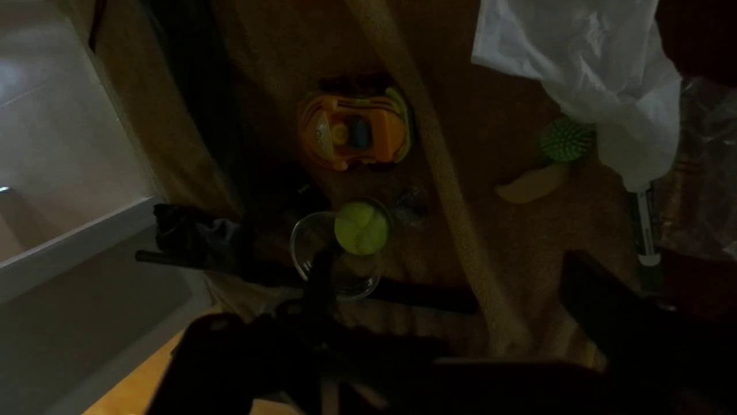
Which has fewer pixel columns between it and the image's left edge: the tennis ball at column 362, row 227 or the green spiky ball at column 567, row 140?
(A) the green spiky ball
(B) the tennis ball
B
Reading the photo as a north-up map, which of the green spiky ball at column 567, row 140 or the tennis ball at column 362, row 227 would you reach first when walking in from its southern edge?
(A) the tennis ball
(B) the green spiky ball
A
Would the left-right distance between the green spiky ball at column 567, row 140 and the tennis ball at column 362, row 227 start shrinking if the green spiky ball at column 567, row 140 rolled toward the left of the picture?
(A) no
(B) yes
B
